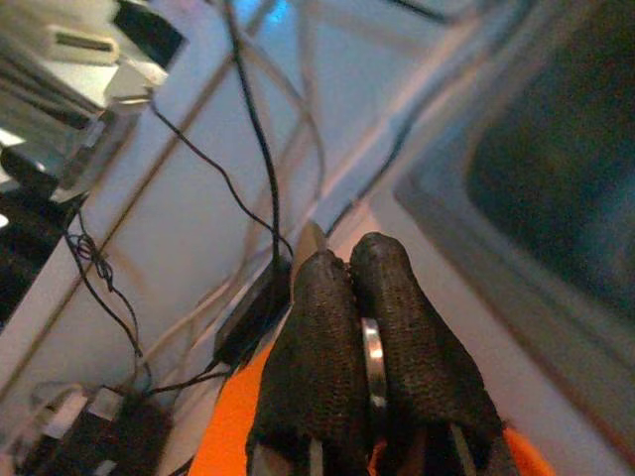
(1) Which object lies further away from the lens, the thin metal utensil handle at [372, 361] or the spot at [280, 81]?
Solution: spot at [280, 81]
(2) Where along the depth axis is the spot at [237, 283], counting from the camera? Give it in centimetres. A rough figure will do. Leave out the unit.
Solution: 50
